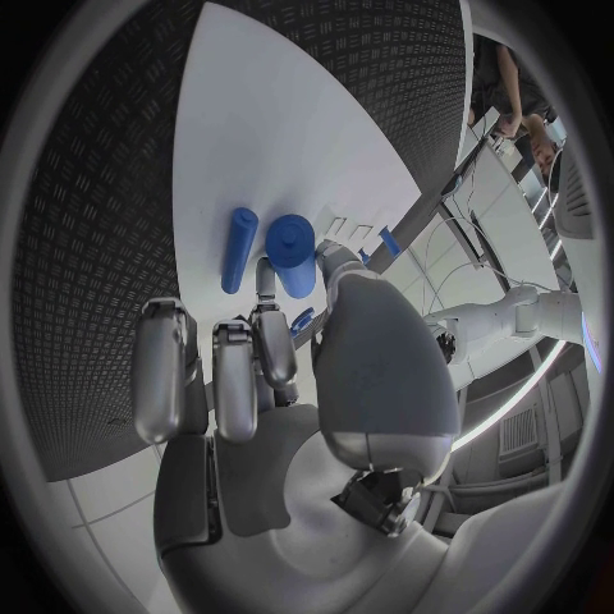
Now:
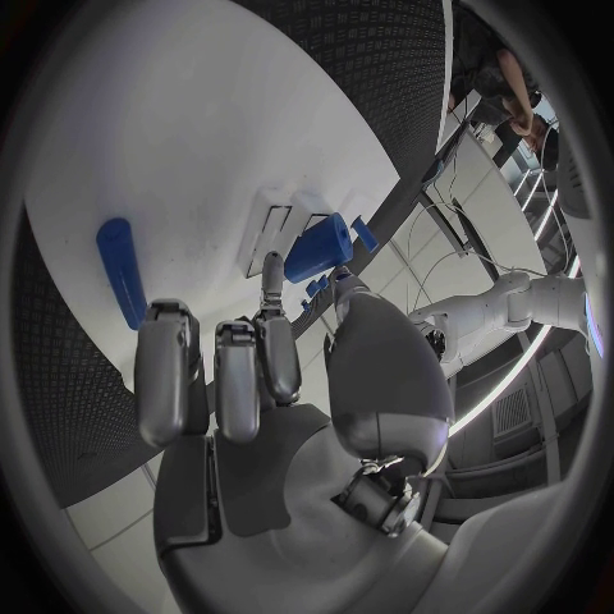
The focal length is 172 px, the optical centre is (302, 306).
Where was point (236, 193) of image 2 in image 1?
[312, 205]
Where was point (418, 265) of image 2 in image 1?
[434, 273]
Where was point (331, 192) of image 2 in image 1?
[369, 207]
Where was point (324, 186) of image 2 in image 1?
[364, 203]
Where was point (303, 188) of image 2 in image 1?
[351, 204]
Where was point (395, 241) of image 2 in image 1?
[414, 249]
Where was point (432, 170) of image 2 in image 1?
[451, 184]
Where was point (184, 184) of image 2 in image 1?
[287, 194]
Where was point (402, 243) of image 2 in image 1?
[420, 252]
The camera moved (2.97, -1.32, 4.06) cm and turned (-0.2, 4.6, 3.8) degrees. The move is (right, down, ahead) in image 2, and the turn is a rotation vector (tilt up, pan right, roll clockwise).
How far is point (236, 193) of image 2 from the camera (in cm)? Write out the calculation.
In image 1: (312, 205)
Lens distortion: too large to triangulate
Depth: about 8.1 cm
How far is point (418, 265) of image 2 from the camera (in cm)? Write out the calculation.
In image 1: (434, 273)
Lens distortion: too large to triangulate
Depth: about 118.0 cm
